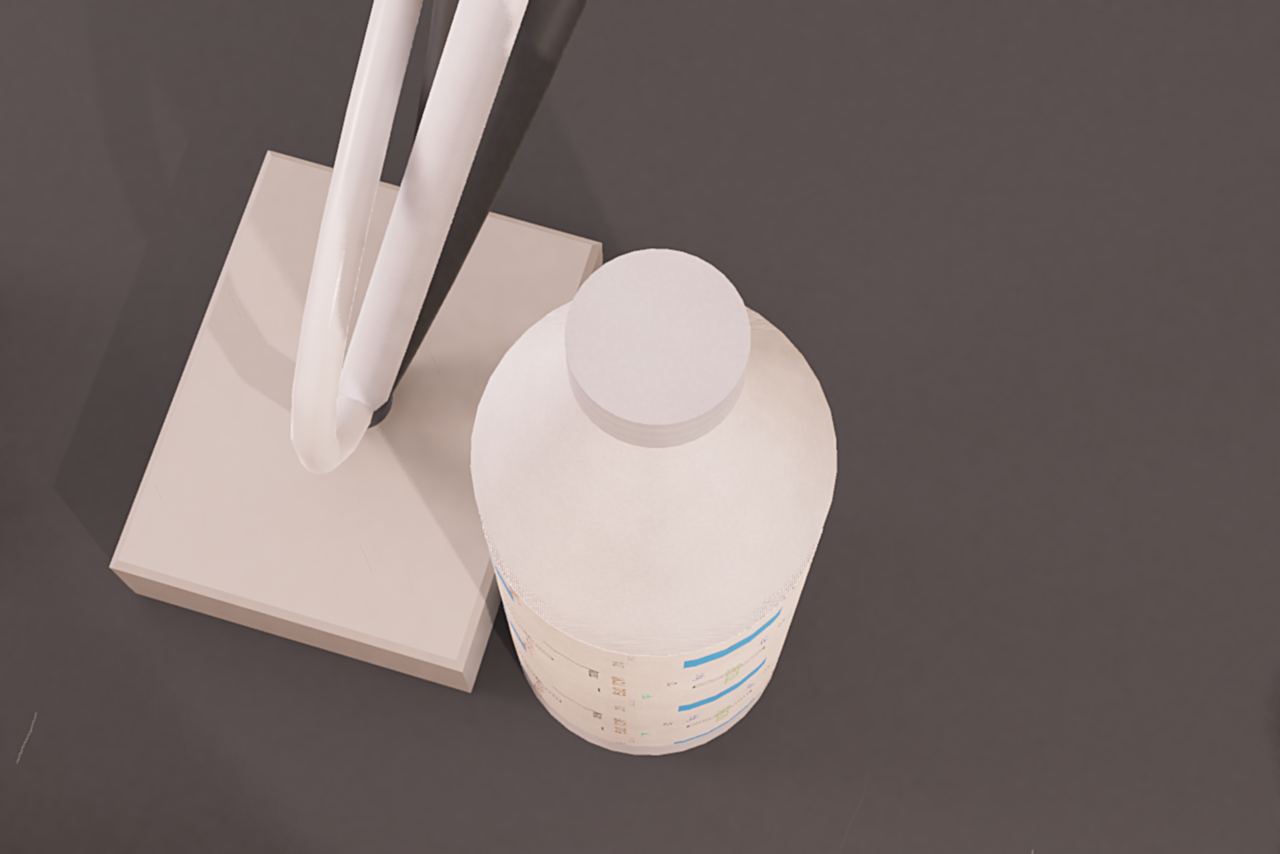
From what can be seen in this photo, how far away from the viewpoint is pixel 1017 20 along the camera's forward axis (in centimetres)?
60.3

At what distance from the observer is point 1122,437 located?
1.859ft

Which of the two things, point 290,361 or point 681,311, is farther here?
point 290,361

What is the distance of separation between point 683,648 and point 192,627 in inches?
7.38

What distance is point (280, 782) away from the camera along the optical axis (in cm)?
53.9

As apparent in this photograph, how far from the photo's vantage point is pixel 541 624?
426 mm

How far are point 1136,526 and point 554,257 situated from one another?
6.64 inches

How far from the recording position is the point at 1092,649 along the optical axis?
1.804 ft

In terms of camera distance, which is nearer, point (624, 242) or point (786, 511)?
point (786, 511)

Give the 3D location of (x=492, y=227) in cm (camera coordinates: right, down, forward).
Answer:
(-3.8, -5.2, 54.9)

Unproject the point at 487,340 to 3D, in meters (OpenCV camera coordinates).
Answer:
(-0.039, -0.022, 0.539)

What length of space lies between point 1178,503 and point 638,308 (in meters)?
0.264

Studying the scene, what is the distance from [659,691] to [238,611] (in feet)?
0.427

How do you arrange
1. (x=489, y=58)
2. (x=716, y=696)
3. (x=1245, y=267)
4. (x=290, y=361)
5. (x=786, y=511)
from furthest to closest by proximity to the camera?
1. (x=1245, y=267)
2. (x=290, y=361)
3. (x=716, y=696)
4. (x=489, y=58)
5. (x=786, y=511)

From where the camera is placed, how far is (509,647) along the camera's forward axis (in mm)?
549

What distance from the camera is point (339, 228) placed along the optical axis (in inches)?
17.93

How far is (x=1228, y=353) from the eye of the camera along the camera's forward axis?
574 millimetres
